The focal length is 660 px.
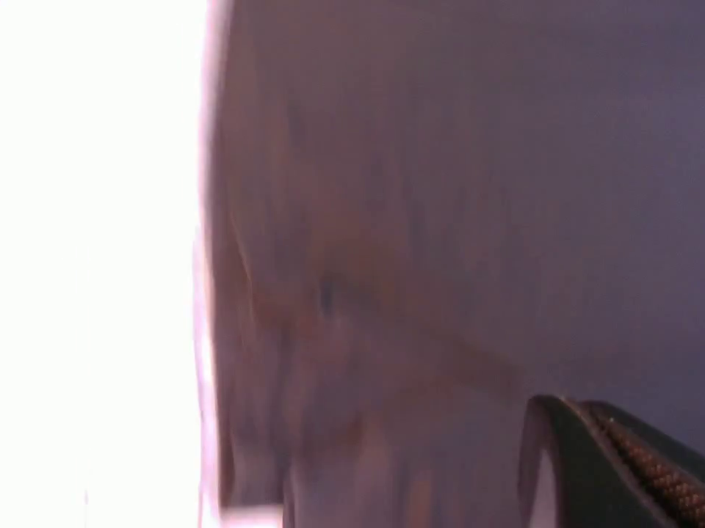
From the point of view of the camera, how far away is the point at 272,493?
0.30m

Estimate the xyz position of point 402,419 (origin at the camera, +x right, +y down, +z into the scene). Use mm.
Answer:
(22, 69, 296)

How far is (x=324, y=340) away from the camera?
0.987ft

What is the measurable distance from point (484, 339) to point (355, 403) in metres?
0.06

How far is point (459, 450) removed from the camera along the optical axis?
0.966 feet

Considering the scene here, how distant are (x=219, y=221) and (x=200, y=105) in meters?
0.06

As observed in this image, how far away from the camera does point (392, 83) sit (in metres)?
0.31

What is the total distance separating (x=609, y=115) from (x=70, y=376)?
26.6 cm

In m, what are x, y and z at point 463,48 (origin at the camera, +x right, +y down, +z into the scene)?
(0.051, -0.100, 0.312)

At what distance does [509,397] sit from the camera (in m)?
0.30

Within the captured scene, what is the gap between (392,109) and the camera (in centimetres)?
30.9

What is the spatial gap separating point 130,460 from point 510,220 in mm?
199

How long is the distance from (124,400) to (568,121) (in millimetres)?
235

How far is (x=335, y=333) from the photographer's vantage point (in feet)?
0.99

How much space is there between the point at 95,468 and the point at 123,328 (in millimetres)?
60

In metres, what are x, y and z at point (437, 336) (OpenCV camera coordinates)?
(0.038, 0.033, 0.300)

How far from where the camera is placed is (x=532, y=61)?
0.31 metres

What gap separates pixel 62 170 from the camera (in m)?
0.29
